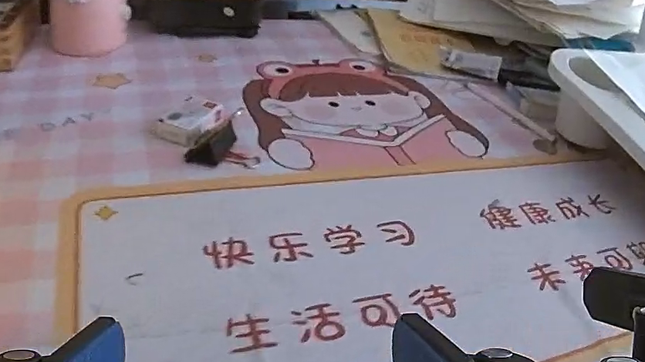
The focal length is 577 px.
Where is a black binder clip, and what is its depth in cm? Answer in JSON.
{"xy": [212, 146], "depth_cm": 40.3}
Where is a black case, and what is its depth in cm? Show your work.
Position in the image: (206, 7)
Edges: (143, 4), (261, 6)
Size in pixels = √((261 - 143)² + (6 - 4)²) = 118 px
Physical size ≈ 13.0 cm
Depth = focal length × physical size / size in pixels = 577 × 13.0 / 118 = 63.6 cm
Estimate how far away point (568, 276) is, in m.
0.335
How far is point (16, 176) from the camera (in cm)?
37.9
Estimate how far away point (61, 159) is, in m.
0.400
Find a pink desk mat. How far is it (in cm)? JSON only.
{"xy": [339, 273], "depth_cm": 32.6}
